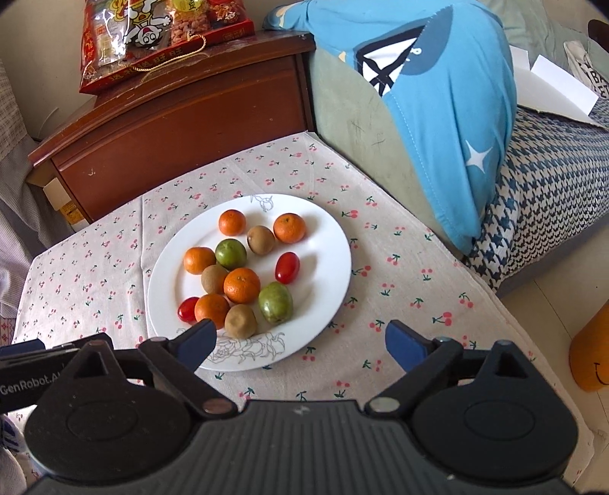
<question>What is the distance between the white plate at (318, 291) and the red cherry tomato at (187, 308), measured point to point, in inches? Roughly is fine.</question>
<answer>They're about 5 in apart.</answer>
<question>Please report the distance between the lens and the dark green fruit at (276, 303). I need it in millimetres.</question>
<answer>Approximately 216 mm.</answer>
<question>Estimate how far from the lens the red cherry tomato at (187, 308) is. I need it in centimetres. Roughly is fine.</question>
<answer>Roughly 23 cm.</answer>
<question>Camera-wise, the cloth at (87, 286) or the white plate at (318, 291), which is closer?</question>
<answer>The white plate, I think.</answer>
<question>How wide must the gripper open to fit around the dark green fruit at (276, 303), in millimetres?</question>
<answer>27 mm, roughly.</answer>
